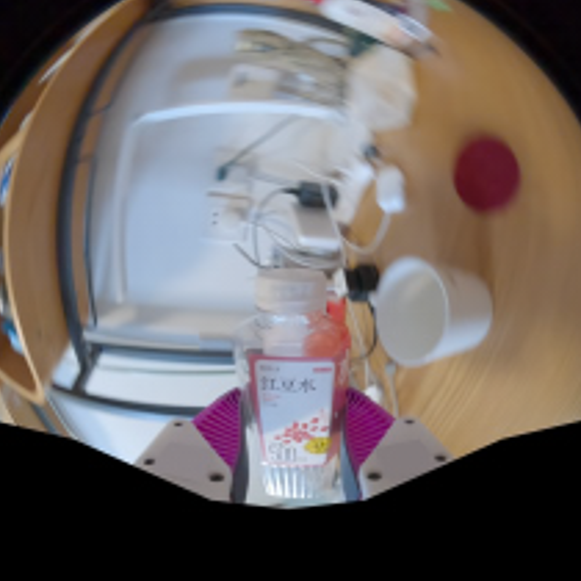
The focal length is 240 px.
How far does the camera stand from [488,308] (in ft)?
0.51

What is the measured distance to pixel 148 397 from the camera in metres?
0.53

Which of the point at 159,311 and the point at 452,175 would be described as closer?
the point at 452,175

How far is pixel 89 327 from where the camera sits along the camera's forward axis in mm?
316

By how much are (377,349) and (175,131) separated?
0.51 m

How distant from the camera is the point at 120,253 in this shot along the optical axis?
29.5cm

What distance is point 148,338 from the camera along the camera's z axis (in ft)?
1.54

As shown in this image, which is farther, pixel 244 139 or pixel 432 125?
pixel 244 139

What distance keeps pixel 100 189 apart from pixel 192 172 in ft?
0.66

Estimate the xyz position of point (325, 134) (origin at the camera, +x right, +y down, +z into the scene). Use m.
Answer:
(0.072, -0.322, 0.420)

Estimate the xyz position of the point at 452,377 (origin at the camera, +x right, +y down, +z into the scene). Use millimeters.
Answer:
(163, 88, 191)

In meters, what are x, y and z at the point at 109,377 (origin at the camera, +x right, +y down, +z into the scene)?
(-0.477, 0.231, 0.469)

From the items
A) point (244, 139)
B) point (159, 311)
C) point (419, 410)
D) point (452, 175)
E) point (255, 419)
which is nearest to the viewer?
point (255, 419)

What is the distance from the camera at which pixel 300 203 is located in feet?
1.20

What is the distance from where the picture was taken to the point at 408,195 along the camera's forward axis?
10.25 inches

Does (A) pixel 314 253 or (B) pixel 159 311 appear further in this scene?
(B) pixel 159 311

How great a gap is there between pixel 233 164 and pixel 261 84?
0.557 ft

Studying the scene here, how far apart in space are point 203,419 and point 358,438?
74 millimetres

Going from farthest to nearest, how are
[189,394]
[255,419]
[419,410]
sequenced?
[189,394] > [419,410] > [255,419]

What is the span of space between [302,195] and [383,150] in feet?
0.47

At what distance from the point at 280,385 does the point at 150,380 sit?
55.5cm

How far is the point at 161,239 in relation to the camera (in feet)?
1.34

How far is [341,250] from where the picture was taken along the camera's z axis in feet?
1.23
